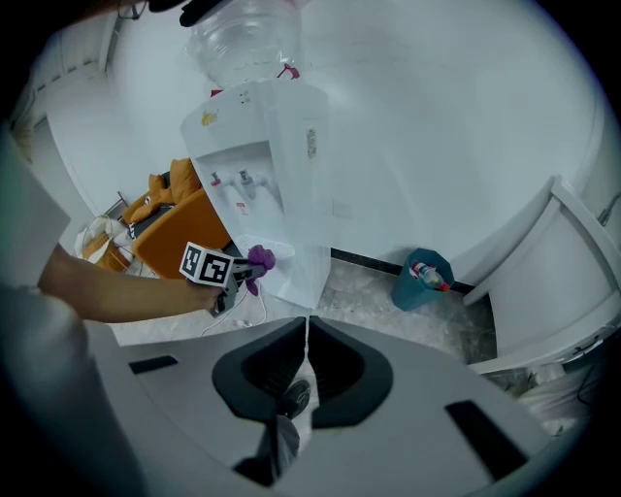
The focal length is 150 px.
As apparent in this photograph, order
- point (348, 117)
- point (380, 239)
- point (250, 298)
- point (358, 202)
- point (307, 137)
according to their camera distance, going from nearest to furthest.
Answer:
point (307, 137) → point (348, 117) → point (358, 202) → point (380, 239) → point (250, 298)

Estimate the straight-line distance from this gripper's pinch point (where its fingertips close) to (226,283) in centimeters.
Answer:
21.7

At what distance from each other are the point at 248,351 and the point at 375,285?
34.02 inches

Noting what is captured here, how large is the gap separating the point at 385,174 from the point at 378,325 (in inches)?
27.80

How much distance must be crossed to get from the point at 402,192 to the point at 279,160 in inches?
19.27

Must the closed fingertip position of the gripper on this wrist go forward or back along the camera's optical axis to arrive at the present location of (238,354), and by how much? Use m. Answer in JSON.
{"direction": "back", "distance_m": 0.049}

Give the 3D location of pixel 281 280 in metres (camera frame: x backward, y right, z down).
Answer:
(-0.613, -0.129, 0.146)

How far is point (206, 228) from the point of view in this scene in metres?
0.78

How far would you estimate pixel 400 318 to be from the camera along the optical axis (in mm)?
666

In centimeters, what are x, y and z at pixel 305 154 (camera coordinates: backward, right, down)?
(-29.8, -1.5, -20.5)

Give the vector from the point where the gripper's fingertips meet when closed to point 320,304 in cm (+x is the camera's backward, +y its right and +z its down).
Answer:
(-66.7, 5.5, 26.7)

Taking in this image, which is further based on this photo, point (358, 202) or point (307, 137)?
point (358, 202)

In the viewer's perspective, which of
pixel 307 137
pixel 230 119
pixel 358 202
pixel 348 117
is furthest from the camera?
pixel 358 202

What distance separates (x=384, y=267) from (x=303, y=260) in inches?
23.51

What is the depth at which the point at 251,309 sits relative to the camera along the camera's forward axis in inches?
31.28

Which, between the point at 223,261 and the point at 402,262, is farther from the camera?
the point at 402,262

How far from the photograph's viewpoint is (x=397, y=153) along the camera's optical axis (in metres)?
0.42

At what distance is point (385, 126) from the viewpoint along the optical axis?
37.2cm

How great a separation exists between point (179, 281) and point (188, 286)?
0.02m

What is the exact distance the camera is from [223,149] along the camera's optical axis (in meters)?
0.26

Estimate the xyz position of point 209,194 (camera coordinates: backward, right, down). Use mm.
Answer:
(-383, -315, -158)

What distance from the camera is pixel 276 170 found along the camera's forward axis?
0.839ft

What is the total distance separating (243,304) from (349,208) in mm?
815

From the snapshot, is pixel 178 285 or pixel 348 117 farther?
pixel 348 117

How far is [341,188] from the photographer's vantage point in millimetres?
606

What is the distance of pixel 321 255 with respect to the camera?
25.16 inches

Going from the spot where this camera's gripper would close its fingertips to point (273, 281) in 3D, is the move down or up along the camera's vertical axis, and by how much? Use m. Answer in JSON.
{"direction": "down", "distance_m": 0.115}
